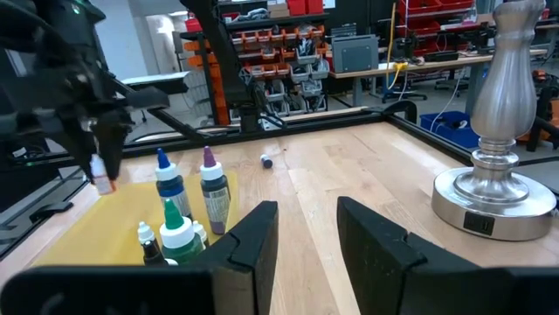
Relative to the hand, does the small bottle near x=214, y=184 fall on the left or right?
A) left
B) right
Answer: A
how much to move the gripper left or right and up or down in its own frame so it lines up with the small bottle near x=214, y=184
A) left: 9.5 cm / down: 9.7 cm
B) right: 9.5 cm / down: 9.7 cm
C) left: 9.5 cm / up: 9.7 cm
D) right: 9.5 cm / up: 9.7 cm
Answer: A
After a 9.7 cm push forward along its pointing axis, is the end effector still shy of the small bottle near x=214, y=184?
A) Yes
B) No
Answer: A
